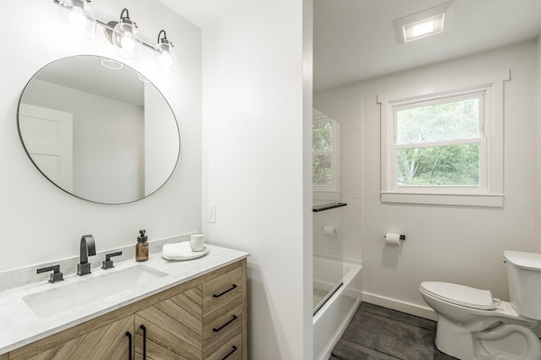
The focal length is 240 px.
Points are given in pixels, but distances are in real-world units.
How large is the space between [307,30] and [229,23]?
604 mm

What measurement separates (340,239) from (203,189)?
1.64 m

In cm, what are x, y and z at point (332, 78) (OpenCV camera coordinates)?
(68, -112, 272)

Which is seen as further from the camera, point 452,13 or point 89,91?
point 452,13

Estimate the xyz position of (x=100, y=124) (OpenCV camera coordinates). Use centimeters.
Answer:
(-94, -31, 130)

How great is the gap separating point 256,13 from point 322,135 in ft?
3.74

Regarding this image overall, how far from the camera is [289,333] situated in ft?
4.61

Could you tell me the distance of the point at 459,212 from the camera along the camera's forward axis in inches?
90.0

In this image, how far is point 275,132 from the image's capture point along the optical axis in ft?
4.83

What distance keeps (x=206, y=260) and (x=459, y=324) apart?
6.47 feet

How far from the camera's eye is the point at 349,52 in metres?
2.20

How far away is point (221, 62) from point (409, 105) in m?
1.98

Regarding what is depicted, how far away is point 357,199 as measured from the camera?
2789mm

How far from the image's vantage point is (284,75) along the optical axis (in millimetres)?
1435

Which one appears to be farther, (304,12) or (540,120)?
(540,120)

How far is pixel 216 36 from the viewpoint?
1.77m

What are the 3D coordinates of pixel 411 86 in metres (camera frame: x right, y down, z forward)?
(1.42, -0.95, 2.52)

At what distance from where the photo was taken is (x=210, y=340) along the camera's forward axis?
120 cm

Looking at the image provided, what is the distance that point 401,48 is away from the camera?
2.14 meters

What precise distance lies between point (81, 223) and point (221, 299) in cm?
82

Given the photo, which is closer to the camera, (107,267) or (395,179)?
(107,267)

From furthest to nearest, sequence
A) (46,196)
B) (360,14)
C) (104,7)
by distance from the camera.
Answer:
(360,14)
(104,7)
(46,196)

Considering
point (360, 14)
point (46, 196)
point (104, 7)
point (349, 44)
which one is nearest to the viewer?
point (46, 196)
